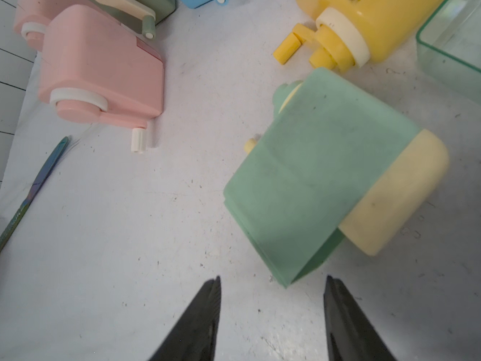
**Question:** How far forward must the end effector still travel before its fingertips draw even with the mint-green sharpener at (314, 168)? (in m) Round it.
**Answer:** 0.02 meters

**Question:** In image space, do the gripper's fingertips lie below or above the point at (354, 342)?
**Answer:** above

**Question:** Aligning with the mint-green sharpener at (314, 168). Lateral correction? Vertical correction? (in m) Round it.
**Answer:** right 0.02 meters / up 0.04 meters

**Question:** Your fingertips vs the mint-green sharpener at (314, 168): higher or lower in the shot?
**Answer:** lower

